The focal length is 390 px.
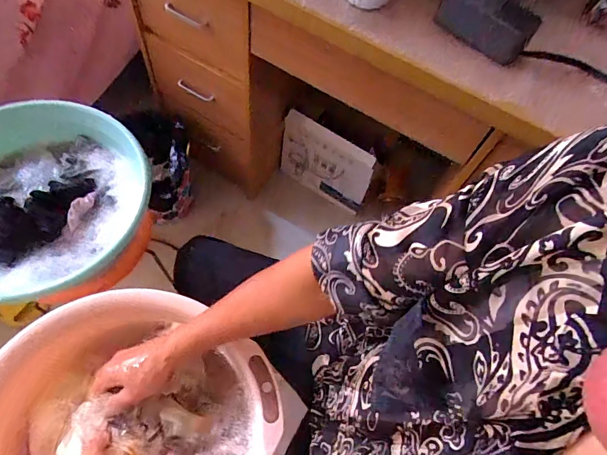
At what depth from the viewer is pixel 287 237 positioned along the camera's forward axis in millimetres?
1397

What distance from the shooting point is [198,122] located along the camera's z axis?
1.099m

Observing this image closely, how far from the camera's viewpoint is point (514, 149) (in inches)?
25.67

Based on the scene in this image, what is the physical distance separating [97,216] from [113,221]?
0.099 feet

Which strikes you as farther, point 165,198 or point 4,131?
point 165,198

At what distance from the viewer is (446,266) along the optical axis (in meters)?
0.291

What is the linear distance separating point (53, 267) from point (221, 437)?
0.356 meters

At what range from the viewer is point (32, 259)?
0.588 meters

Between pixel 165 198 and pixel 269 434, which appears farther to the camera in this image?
pixel 165 198

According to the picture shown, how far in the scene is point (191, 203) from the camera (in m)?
1.223

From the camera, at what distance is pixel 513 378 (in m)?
0.220

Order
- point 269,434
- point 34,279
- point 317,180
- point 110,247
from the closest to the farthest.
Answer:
point 269,434
point 34,279
point 110,247
point 317,180

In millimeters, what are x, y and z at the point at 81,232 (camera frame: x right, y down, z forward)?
(-361, 8, 630)

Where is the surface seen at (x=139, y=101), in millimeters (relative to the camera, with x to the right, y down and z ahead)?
(-446, -342, 1078)

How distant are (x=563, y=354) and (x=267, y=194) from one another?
1193 millimetres

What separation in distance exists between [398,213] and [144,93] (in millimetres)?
948

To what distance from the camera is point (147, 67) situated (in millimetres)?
1008

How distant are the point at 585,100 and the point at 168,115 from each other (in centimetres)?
96.1

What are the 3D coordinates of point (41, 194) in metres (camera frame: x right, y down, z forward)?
(-0.422, -0.053, 0.628)

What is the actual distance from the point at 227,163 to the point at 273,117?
22.8 cm

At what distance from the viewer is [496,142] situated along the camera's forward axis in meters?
0.650

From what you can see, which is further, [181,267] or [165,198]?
[165,198]

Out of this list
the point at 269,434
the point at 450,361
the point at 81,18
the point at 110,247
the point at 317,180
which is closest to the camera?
the point at 450,361
